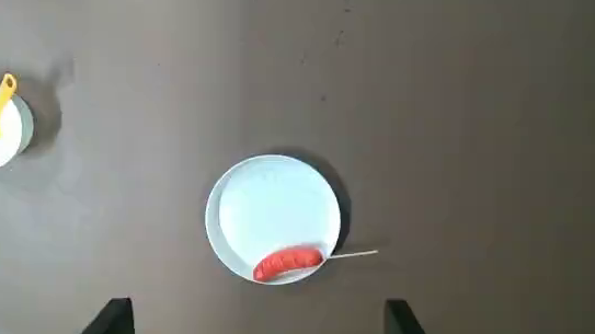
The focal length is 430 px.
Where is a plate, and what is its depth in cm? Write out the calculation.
Pixel: (273, 203)
Edges: (207, 235), (334, 194)
Span in pixels = sqrt((334 - 207)**2 + (235 - 194)**2) = 133 px
True span ~ 18.3 cm
Depth = focal length * true span / span in pixels = 430 * 18.3 / 133 = 59.2 cm
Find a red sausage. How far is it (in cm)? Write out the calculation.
Pixel: (295, 257)
Edges: (254, 271), (319, 251)
Span in pixels = sqrt((319 - 254)**2 + (271 - 251)**2) = 68 px
True span ~ 9.4 cm
Depth = focal length * true span / span in pixels = 430 * 9.4 / 68 = 59.4 cm
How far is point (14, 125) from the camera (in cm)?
56.2
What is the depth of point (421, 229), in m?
0.589
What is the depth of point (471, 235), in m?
0.588
